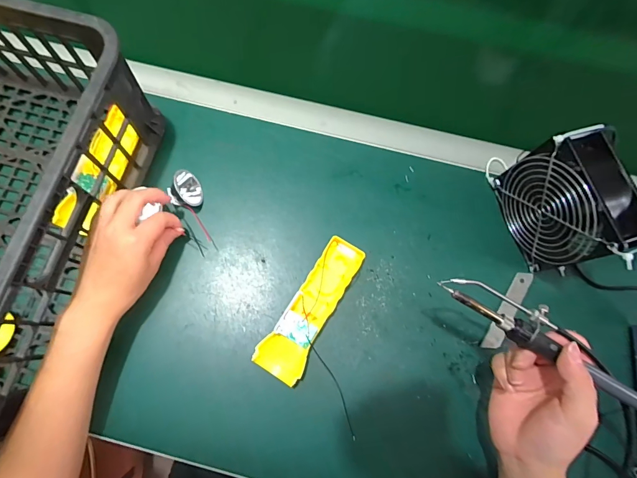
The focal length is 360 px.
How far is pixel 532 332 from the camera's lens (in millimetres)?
309

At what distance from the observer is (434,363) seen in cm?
39.9

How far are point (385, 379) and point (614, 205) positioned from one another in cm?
26.8

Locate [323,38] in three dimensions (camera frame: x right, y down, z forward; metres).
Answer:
(0.013, -0.750, 1.343)

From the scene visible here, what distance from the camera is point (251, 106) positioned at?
47.0 centimetres

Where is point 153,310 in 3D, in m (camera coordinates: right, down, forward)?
(-0.187, 0.080, 0.391)

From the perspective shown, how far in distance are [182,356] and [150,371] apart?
0.04 m

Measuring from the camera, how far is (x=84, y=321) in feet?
1.05

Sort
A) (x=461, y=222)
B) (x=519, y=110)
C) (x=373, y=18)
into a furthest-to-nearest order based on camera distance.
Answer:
(x=519, y=110) > (x=373, y=18) > (x=461, y=222)

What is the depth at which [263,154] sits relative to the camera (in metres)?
0.46

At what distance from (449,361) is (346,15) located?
123.9 cm

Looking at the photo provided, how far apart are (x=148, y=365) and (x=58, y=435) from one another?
0.314 ft

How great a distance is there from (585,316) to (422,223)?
20.7 cm

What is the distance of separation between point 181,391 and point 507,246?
40.7cm

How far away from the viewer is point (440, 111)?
1.40 meters

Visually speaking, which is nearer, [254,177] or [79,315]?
[79,315]

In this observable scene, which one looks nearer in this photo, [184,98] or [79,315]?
[79,315]

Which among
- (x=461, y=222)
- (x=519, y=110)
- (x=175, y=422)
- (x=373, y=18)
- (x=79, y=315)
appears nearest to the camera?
(x=79, y=315)

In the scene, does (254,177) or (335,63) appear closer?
(254,177)

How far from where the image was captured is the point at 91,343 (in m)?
0.32

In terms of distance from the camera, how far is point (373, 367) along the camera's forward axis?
0.39 meters

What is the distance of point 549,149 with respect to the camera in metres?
0.36

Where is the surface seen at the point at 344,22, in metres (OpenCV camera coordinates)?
(0.086, -0.757, 1.260)
